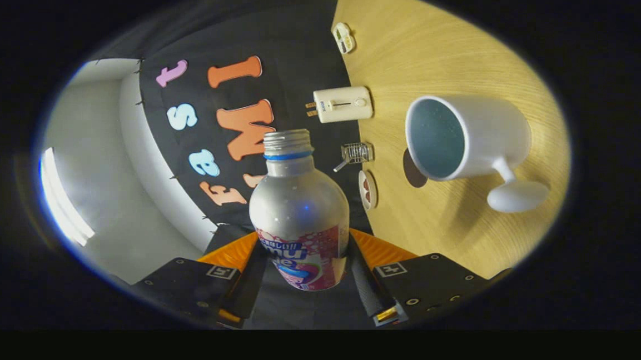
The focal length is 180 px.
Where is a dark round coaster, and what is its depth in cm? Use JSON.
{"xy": [415, 177], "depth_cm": 31.6}
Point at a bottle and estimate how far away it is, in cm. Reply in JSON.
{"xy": [299, 211], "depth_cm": 9.5}
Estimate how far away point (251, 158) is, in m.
1.020
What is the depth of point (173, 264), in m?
0.067
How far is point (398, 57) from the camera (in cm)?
21.6
